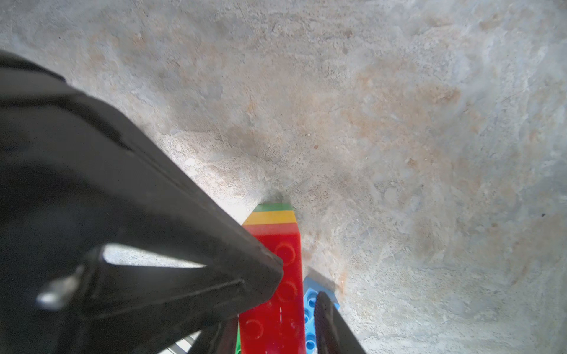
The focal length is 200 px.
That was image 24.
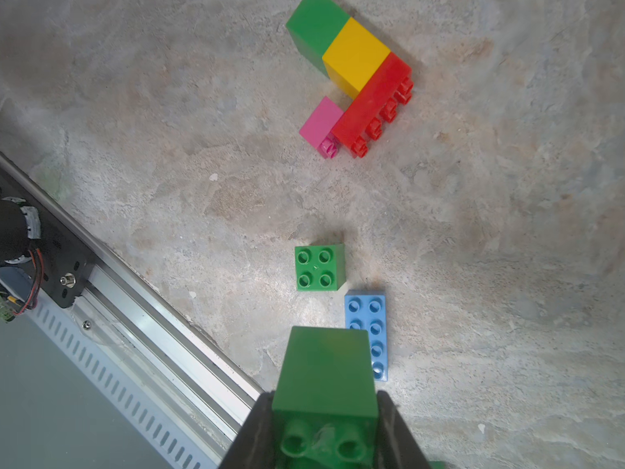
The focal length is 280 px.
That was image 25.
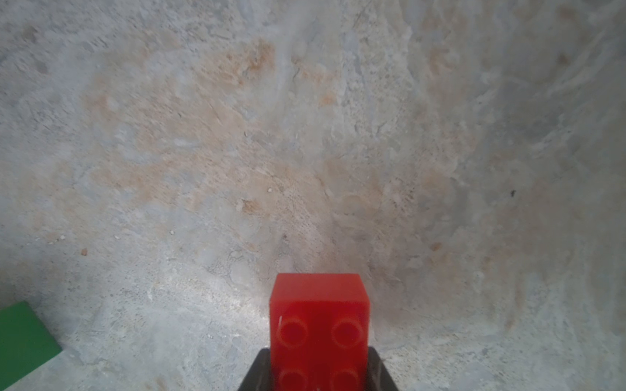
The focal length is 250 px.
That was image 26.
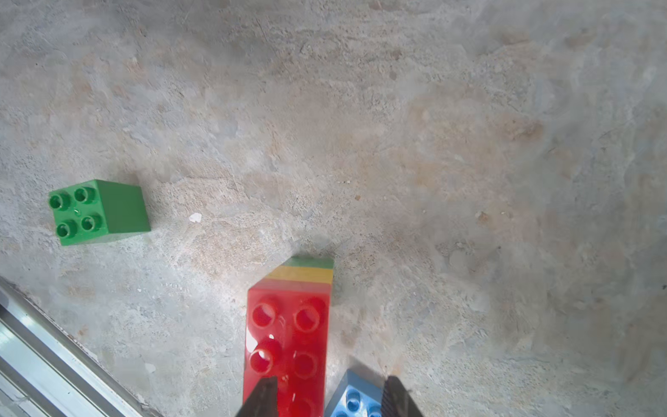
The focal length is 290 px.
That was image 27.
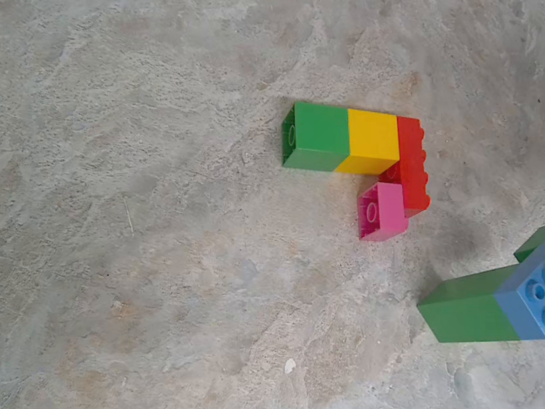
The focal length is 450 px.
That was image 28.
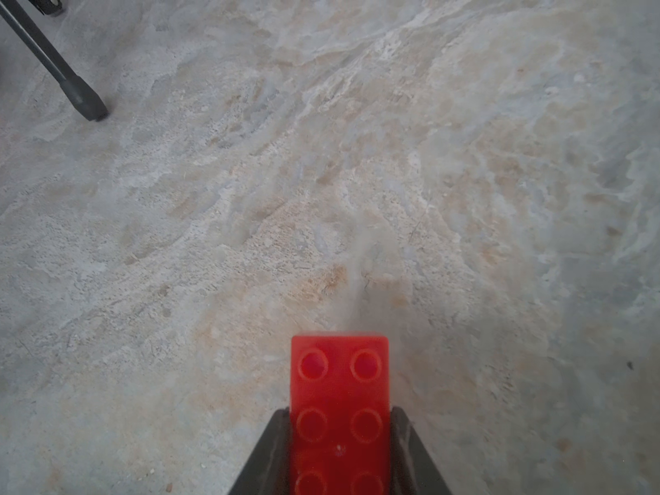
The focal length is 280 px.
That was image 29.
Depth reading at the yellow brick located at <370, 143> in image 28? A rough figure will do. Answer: Around 30 centimetres.
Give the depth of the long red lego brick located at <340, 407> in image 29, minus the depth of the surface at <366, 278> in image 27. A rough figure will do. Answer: -12 centimetres.
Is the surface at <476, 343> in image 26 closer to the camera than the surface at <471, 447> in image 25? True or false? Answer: True.
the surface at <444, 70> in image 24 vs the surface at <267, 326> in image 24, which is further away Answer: The surface at <444, 70> in image 24.
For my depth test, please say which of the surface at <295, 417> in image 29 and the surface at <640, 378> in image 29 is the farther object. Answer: The surface at <640, 378> in image 29.
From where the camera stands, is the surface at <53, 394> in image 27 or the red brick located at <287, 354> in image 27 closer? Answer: The red brick located at <287, 354> in image 27.
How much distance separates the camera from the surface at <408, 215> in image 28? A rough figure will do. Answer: Around 31 centimetres.
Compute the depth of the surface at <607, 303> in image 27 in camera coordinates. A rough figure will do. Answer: Around 20 centimetres.
